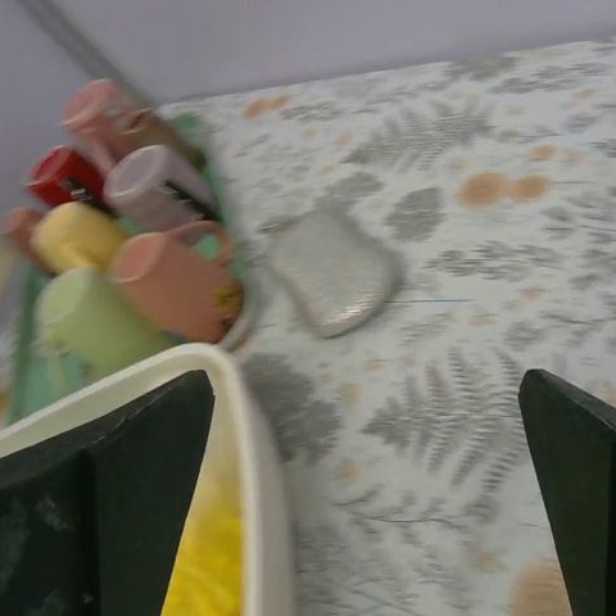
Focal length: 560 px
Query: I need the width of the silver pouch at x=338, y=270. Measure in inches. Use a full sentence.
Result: The breadth of the silver pouch at x=338, y=270 is about 3.3 in.
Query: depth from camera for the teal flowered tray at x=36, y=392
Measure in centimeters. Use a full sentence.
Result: From where the picture was taken, the teal flowered tray at x=36, y=392 is about 60.1 cm away.
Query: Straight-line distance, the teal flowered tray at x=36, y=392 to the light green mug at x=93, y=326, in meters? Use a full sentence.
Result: Taking depth into account, the teal flowered tray at x=36, y=392 and the light green mug at x=93, y=326 are 0.199 m apart.
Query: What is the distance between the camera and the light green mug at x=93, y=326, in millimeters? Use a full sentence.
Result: Looking through the camera, the light green mug at x=93, y=326 is about 469 mm away.
